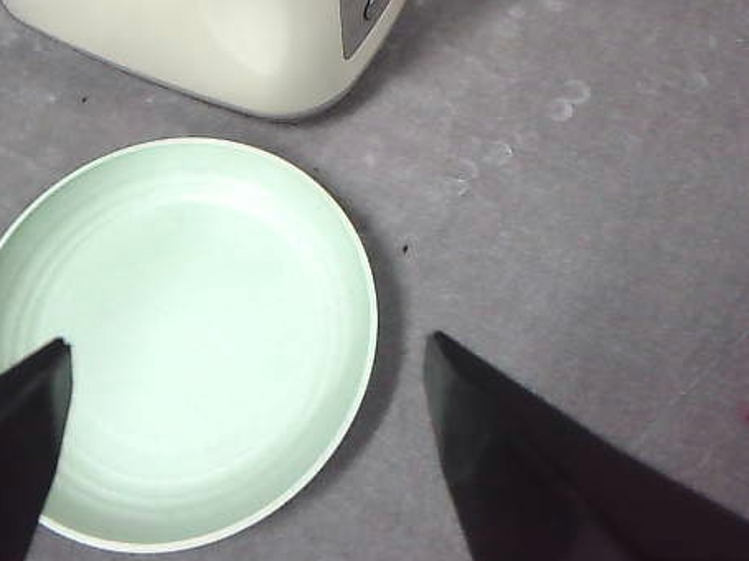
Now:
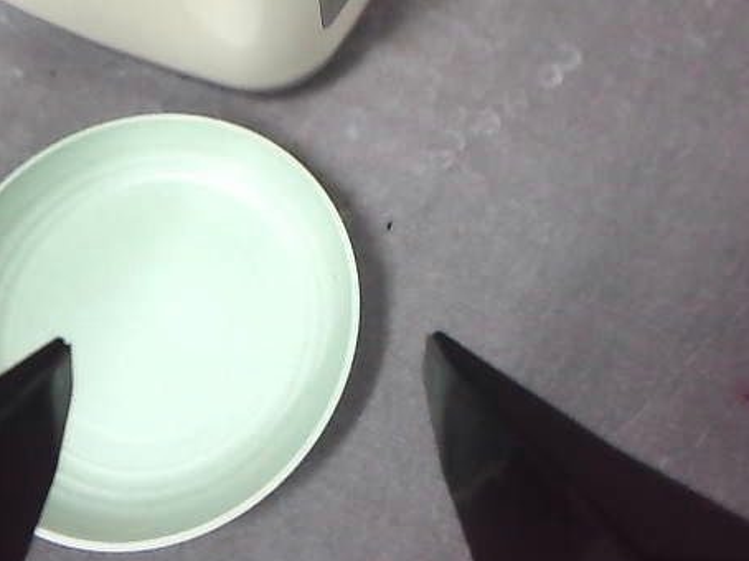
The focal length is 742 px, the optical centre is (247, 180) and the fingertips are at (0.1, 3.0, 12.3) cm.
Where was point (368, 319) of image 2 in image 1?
[384, 337]
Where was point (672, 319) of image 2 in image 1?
[678, 342]
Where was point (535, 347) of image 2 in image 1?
[546, 367]
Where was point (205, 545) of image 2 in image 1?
[224, 551]
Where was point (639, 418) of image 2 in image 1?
[646, 437]
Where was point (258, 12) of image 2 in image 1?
[283, 43]
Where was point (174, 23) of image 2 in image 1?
[201, 53]
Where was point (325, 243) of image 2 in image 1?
[343, 262]
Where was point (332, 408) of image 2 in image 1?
[348, 422]
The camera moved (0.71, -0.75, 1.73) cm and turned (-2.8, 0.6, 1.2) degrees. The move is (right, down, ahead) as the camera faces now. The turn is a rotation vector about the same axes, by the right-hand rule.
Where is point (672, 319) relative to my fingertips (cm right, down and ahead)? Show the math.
Match in image 1: (678, 342)
Lens distortion: small
With the camera's turn undone = (678, 342) rotated by (2.8, -0.6, -1.2) degrees = (667, 295)
Parallax in y = 295 - 319 = -24 px
Pixels from centre = 295 - 180 = 115 px
Depth = (focal length * move down - pixels from centre * move ahead) / parallax = (742 * (-0.75) - 115 * 1.73) / (-24) = (-556.5 - 198.95) / (-24) = -755.45 / (-24) = 31.5 cm
Right of the camera ≈ 17.9 cm
Down from the camera ≈ 5.8 cm
From the fingertips = (right, down, depth) - fingertips = (17.9, 5.8, 31.5) - (0.1, 3.0, 12.3) = (17.8, 2.8, 19.2) cm
Between the fingers? no
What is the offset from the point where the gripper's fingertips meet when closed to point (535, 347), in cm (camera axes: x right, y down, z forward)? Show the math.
Match in image 1: (546, 367)
Lens distortion: small
With the camera's turn undone = (546, 367) rotated by (2.8, -0.6, -1.2) degrees = (537, 322)
Parallax in y = 322 - 347 = -25 px
Pixels from centre = 322 - 180 = 142 px
Depth = (focal length * move down - pixels from centre * move ahead) / parallax = (742 * (-0.75) - 142 * 1.73) / (-25) = (-556.5 - 245.66) / (-25) = -802.16 / (-25) = 32.1 cm
Right of the camera = (x - centre x) * depth / focal length = (535 - 247) * 32.1 / 742 = 12.5 cm
Down from the camera = (y - centre y) * depth / focal length = (347 - 180) * 32.1 / 742 = 7.2 cm
From the fingertips = (right, down, depth) - fingertips = (12.5, 7.2, 32.1) - (0.1, 3.0, 12.3) = (12.4, 4.2, 19.8) cm
Between the fingers? no
